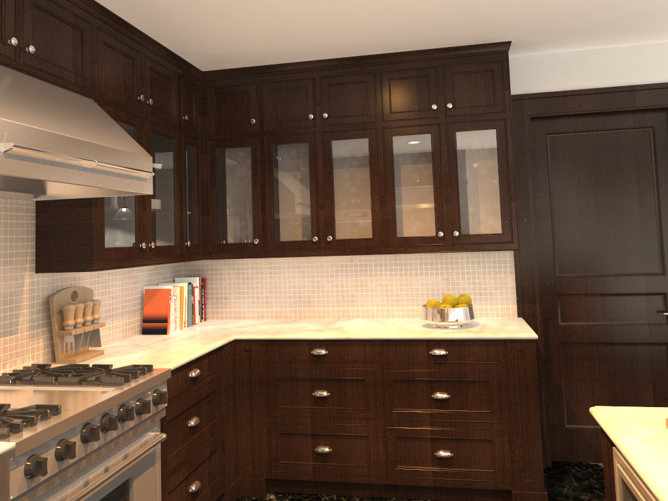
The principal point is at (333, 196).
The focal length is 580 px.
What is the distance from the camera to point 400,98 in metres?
3.59

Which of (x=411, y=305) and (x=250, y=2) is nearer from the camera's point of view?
(x=250, y=2)

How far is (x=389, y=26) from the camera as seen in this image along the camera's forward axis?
10.3 feet

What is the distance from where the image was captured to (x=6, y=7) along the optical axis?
2.15 meters

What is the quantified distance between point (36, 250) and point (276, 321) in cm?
164

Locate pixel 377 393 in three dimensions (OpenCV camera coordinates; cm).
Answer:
(24, 110, 320)

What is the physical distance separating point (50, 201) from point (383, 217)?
1852 mm

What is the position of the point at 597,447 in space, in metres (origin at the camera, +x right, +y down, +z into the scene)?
(1.64, 1.56, 3.58)

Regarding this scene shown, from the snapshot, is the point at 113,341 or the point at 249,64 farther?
the point at 249,64

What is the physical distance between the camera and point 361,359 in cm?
322

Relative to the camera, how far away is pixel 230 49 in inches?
135

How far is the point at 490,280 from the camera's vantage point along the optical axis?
3.70 m

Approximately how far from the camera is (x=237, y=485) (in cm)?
327

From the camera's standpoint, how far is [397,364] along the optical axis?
3.18 meters

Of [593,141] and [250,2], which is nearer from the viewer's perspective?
[250,2]

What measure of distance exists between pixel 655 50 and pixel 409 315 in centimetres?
228

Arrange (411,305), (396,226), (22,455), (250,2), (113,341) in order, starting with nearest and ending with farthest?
(22,455) < (250,2) < (113,341) < (396,226) < (411,305)

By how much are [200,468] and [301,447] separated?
615 mm

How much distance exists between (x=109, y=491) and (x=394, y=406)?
5.20 feet

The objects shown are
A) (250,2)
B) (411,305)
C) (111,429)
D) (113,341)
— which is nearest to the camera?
(111,429)

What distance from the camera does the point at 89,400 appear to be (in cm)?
200

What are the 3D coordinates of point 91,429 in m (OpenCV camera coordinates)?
(-0.81, 0.78, 1.91)

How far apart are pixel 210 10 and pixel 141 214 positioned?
1104 mm
